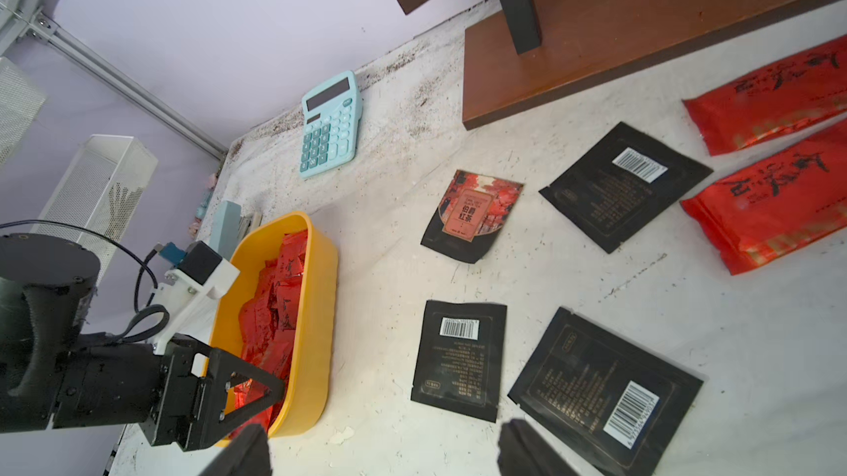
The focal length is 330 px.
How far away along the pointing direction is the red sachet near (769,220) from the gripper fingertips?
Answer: That'd be 0.130 meters.
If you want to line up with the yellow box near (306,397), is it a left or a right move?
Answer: That's left.
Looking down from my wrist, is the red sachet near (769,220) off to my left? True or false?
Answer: False
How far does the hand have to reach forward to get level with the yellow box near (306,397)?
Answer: Around 0.162 meters forward.
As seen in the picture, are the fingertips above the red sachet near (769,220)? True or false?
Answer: False.
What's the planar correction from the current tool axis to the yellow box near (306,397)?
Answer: The gripper should go 0.073 meters left and 0.171 meters down.
